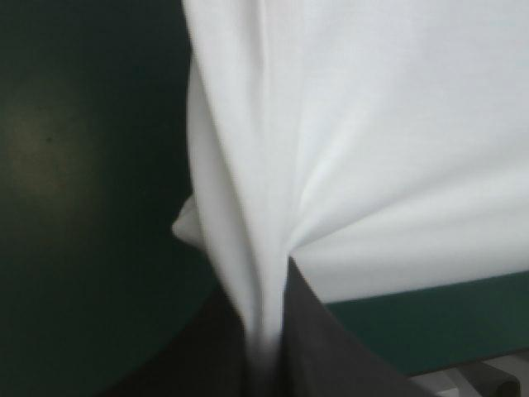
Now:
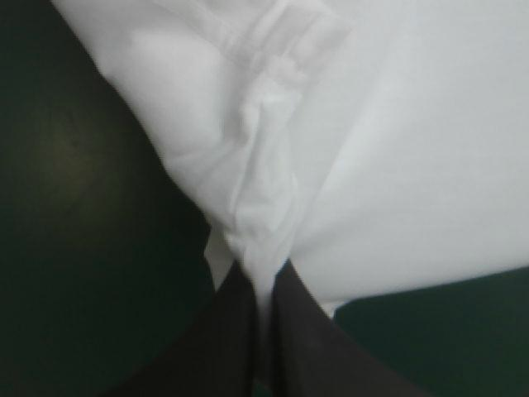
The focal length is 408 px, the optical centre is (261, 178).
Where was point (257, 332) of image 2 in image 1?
on the gripper
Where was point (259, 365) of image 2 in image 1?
on the gripper
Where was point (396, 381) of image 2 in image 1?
on the gripper
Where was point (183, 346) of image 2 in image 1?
on the gripper
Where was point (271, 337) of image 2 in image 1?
on the gripper
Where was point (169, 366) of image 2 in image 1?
on the gripper
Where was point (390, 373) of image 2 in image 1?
on the gripper
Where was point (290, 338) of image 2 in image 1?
on the gripper
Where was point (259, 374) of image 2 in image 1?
on the gripper
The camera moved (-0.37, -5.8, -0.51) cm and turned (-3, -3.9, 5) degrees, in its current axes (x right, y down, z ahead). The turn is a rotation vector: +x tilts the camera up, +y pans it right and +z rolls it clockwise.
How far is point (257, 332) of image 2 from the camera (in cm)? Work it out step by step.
Same point in image 1: it moves with the camera, so can't triangulate
Depth ≈ 9.9 cm
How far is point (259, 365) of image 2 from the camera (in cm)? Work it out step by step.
Same point in image 1: it moves with the camera, so can't triangulate
Depth ≈ 10.1 cm
